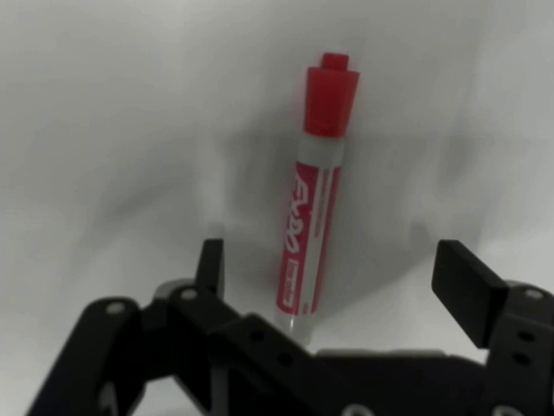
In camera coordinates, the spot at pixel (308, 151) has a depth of 14.3cm.
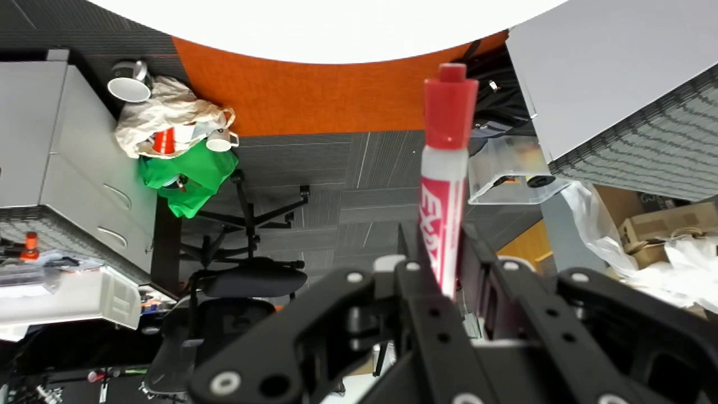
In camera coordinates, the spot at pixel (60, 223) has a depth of 113.7cm.
